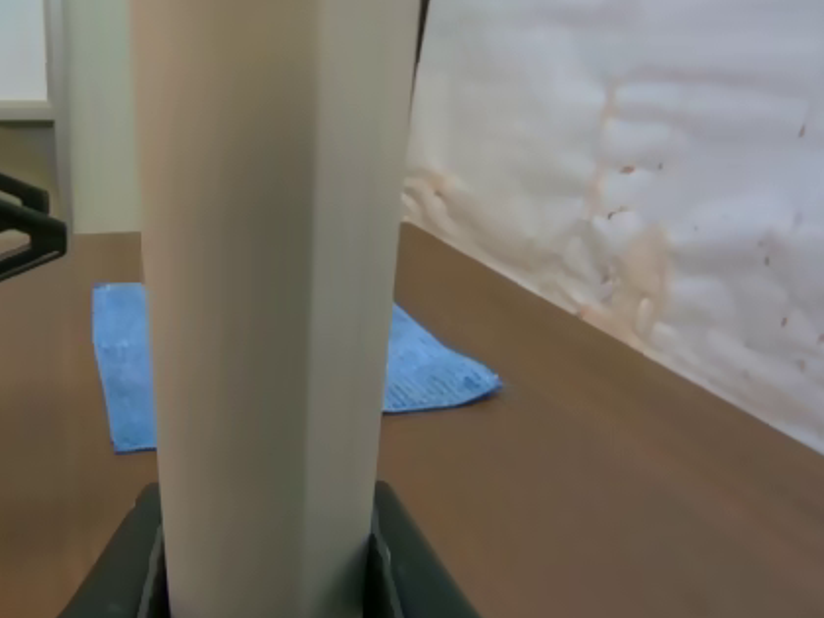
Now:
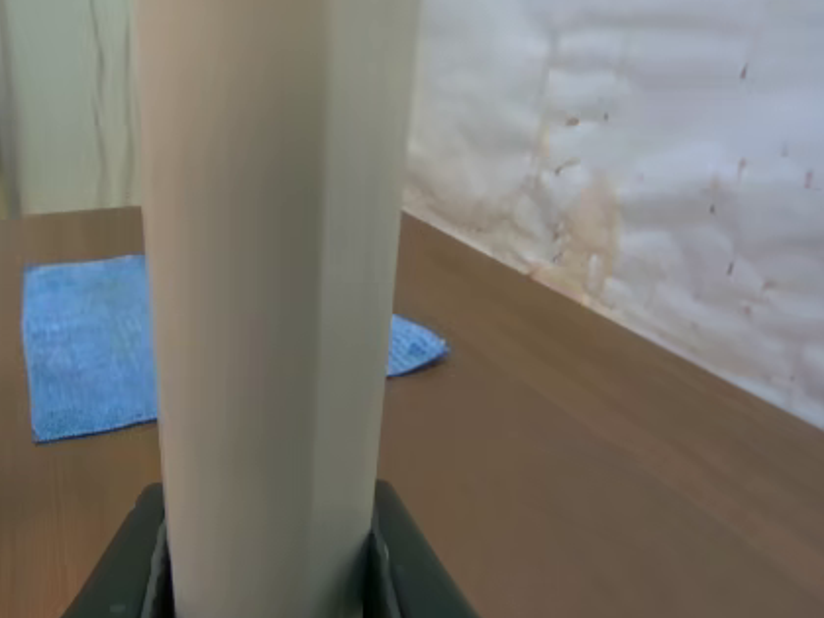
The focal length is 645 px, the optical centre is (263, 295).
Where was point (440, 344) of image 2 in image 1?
[493, 378]
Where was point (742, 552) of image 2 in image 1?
[796, 597]
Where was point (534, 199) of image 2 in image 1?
[585, 241]
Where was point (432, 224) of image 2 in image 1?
[480, 261]
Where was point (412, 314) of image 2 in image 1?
[465, 349]
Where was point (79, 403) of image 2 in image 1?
[152, 416]
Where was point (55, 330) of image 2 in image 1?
[125, 346]
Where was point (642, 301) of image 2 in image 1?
[692, 346]
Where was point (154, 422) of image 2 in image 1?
hidden
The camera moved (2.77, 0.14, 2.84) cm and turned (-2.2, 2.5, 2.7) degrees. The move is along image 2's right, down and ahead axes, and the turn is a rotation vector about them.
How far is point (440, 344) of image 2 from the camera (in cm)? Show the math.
Match in image 1: (493, 378)
Lens distortion: small
Corrected for the turn = (493, 378) rotated by (2.2, -2.5, -2.7) degrees = (464, 342)
Shift in x = 464 - 440 = 24 px
Pixels from centre = 464 - 263 = 201 px
Depth = (focal length * move right - pixels from centre * move ahead) / shift = (645 * 2.77 - 201 * 2.84) / 24 = (1786.65 - 570.84) / 24 = 1215.81 / 24 = 50.7 cm
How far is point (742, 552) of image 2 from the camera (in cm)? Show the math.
Match in image 1: (796, 597)
Lens distortion: small
Corrected for the turn = (796, 597) rotated by (2.2, -2.5, -2.7) degrees = (755, 534)
Shift in y = 534 - 552 = -18 px
Pixels from centre = 534 - 295 = 239 px
Depth = (focal length * move down - pixels from centre * move ahead) / shift = (645 * 0.14 - 239 * 2.84) / (-18) = (90.3 - 678.76) / (-18) = -588.46 / (-18) = 32.7 cm
